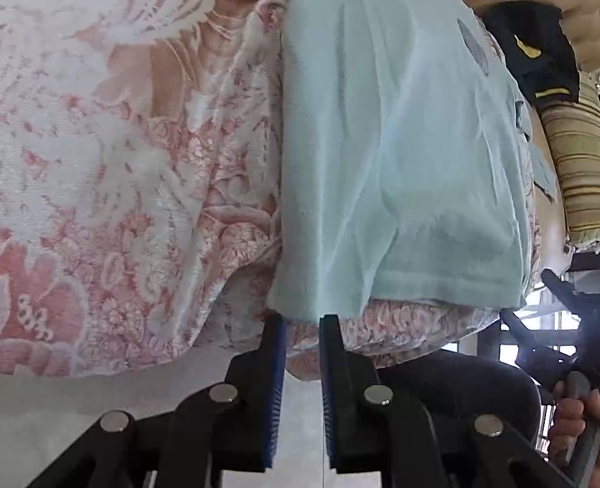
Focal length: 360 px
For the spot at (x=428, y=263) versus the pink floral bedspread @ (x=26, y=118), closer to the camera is the pink floral bedspread @ (x=26, y=118).
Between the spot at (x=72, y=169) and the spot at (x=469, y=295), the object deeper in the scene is the spot at (x=469, y=295).
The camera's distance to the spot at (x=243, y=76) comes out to 160 mm.
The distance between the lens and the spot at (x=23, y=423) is 398 mm.
